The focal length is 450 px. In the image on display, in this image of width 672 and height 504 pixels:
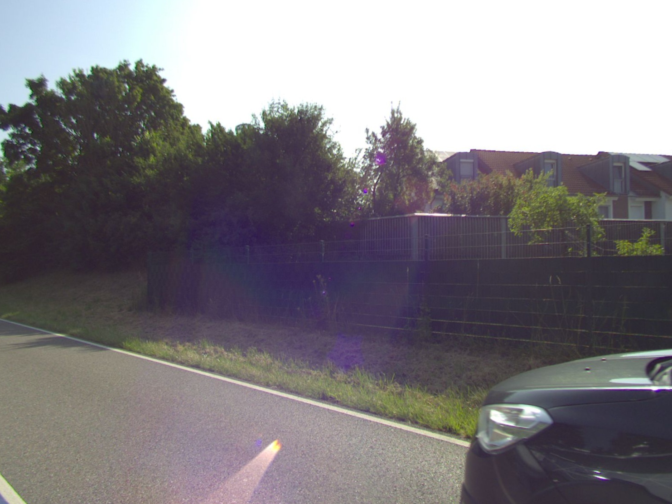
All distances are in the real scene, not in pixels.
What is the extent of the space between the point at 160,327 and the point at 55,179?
20.4 meters

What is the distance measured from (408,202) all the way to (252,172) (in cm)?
902

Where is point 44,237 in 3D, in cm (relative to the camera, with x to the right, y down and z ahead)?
(-1939, -93, 2992)

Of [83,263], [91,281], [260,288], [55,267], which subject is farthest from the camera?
[55,267]

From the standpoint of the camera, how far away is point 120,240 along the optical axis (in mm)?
20296

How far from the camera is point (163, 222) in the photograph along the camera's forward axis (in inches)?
749

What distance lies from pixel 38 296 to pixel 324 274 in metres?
21.2

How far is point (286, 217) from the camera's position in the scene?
1790 cm

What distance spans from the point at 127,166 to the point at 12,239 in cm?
1356

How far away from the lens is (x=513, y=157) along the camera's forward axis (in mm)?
33589

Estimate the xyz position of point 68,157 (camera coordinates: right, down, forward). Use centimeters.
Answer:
(-1730, -595, 2915)

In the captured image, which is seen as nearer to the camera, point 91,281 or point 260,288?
point 260,288

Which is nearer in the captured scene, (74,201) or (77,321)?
(77,321)

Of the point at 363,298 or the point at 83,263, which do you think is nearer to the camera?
the point at 363,298

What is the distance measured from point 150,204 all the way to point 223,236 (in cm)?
518

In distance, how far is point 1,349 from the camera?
8520mm

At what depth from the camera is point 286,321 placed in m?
9.96

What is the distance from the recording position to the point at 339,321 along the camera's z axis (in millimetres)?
8961

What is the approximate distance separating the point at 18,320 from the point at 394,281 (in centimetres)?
1262

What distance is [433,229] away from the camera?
672 inches

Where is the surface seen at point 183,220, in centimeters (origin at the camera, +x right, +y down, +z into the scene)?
(-645, -130, 1905)

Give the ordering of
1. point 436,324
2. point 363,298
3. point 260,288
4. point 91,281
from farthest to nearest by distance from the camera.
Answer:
point 91,281 > point 260,288 > point 363,298 > point 436,324

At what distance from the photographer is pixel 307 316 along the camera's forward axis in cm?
940
